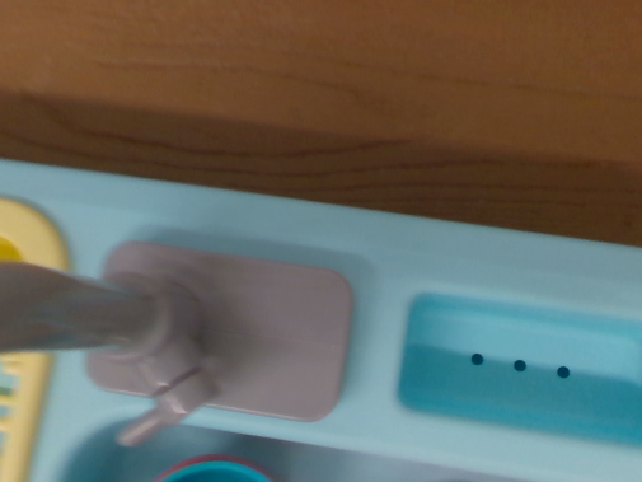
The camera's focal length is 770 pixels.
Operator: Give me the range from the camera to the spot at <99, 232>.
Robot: 10.6in
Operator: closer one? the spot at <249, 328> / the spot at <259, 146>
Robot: The spot at <249, 328>
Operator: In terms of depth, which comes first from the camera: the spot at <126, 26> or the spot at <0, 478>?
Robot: The spot at <0, 478>
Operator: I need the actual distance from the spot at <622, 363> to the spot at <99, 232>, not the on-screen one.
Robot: 7.8in
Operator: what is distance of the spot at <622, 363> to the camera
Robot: 11.7in
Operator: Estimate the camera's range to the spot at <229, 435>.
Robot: 12.6in
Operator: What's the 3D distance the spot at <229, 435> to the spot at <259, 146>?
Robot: 5.4in
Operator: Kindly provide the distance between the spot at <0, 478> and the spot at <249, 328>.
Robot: 3.8in
